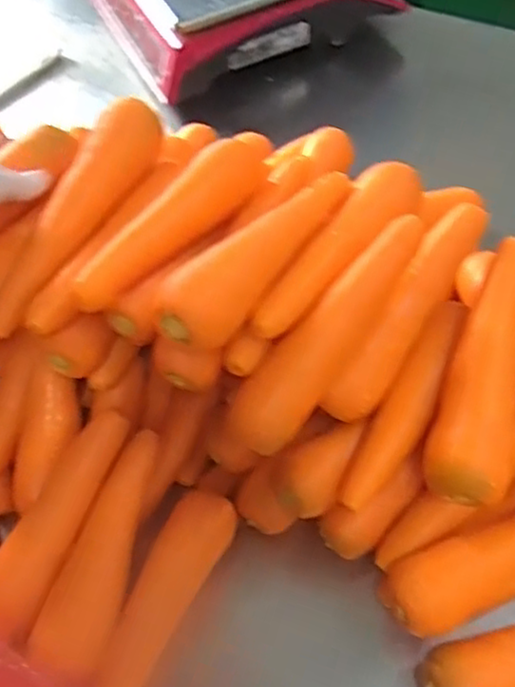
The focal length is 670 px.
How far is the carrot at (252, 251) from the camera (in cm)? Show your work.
Endpoints: (334, 173), (186, 345)
Real size ≈ 14.1 cm
Size in pixels = √((334 - 186)² + (345 - 173)²) = 227 px
Depth = focal length × real size / size in pixels = 670 × 14.1 / 227 = 41.6 cm
